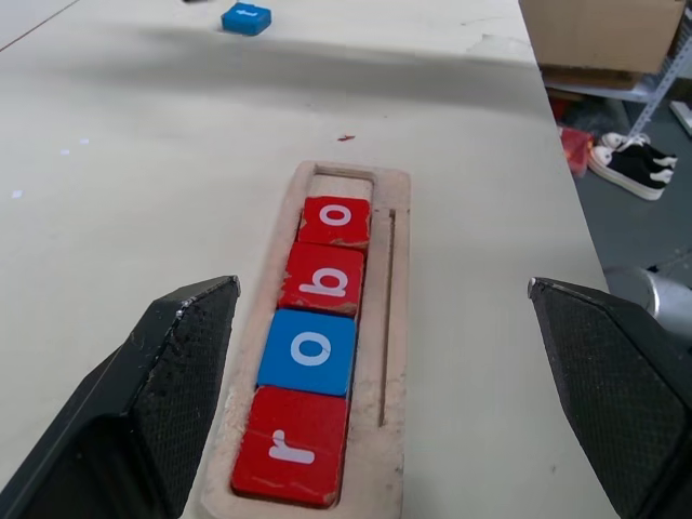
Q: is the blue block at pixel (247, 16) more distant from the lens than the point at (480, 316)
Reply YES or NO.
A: YES.
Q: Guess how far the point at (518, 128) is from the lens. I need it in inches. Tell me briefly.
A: The depth of the point at (518, 128) is 11 in.
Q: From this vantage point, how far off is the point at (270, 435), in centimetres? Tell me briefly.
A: The z-distance from the camera to the point at (270, 435) is 13 cm.
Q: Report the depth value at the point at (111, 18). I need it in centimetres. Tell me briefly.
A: From where the picture was taken, the point at (111, 18) is about 34 cm away.
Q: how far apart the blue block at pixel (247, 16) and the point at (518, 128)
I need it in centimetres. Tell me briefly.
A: The blue block at pixel (247, 16) and the point at (518, 128) are 22 cm apart.
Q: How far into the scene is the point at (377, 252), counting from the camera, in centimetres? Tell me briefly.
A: In this image, the depth of the point at (377, 252) is roughly 19 cm.
